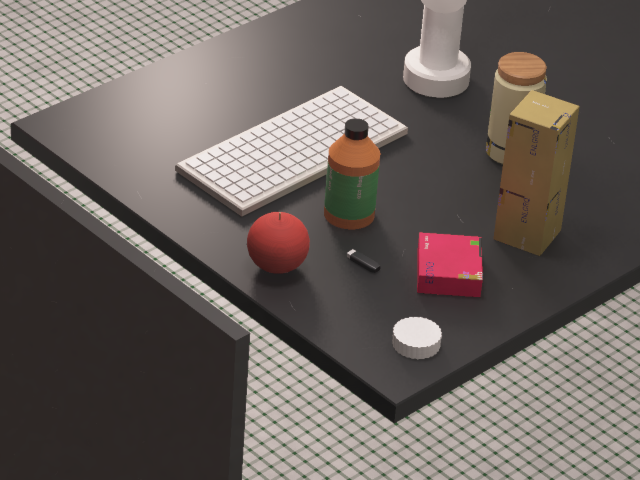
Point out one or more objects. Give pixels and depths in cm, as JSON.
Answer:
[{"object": "cap", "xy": [416, 338], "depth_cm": 293.2}, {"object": "keyboard", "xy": [283, 151], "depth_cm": 323.2}]

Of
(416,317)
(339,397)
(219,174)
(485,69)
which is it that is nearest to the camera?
(416,317)

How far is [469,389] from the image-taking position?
164.78 inches

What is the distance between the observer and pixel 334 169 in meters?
3.09

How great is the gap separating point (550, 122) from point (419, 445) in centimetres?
116.6

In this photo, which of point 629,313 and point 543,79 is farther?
point 629,313

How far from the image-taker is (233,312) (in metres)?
4.31

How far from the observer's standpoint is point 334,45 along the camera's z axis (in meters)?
3.48

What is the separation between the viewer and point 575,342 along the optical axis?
4.31 m

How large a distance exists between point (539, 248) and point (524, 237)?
0.077 feet

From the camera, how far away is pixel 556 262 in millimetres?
3102

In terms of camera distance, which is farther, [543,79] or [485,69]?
[485,69]

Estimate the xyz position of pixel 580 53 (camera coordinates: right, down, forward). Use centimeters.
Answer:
(37.2, -26.6, 350.4)

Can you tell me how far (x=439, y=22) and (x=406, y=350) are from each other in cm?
59.3

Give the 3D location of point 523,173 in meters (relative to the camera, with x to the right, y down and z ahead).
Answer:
(0.253, -0.083, 3.054)

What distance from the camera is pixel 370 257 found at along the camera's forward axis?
308.6cm

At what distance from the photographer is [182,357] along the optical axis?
264.8 cm

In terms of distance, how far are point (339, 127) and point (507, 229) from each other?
0.31m
